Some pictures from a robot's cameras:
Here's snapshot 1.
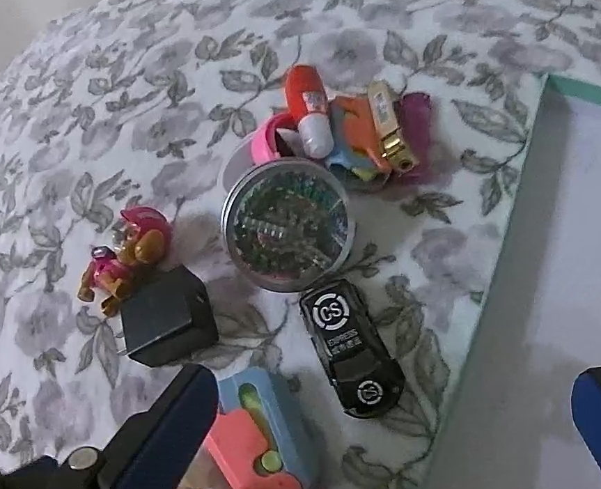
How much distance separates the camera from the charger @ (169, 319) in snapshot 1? 22.2cm
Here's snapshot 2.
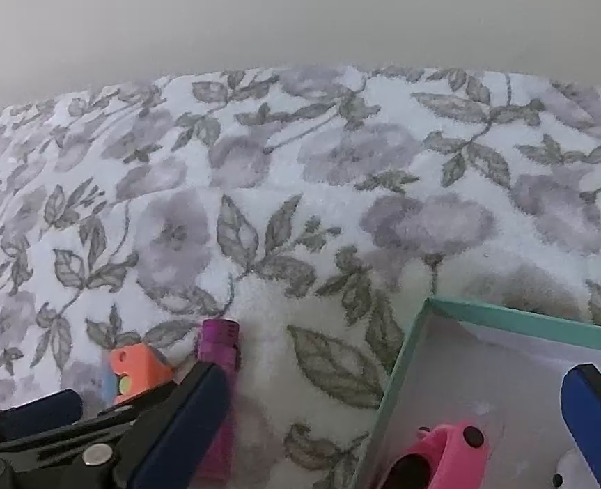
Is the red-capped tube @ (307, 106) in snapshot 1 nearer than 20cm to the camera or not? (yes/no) No
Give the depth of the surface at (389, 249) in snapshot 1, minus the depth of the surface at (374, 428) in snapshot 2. 9.1cm
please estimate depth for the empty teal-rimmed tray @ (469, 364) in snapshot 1 19.2cm
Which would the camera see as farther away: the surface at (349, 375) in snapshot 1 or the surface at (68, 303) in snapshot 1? The surface at (68, 303) in snapshot 1
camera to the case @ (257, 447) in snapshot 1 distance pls 18.5cm
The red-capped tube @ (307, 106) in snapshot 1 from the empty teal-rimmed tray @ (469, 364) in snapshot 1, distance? 17.1cm
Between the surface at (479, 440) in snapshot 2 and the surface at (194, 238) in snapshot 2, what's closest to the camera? The surface at (479, 440) in snapshot 2
